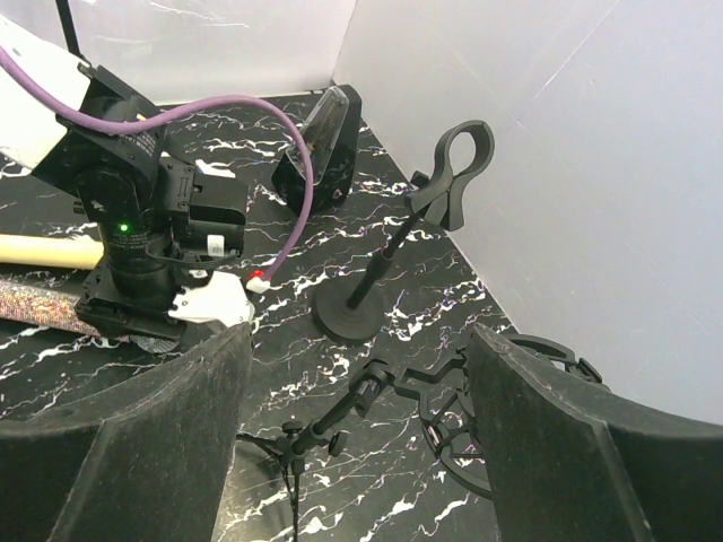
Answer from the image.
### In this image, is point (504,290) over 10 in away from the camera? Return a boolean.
True

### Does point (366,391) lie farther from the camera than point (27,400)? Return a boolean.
False

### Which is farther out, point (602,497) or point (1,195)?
Point (1,195).

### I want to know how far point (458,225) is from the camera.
15.7 in.

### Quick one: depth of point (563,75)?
23.2 in.

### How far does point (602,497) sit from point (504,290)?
28.6 in.

